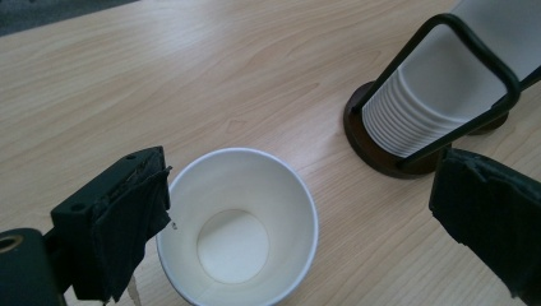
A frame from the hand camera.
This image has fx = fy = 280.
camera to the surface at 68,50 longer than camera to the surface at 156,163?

yes

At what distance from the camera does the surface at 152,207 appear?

80 millimetres

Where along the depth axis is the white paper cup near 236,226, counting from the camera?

214 millimetres

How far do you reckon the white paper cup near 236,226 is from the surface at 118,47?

211 millimetres

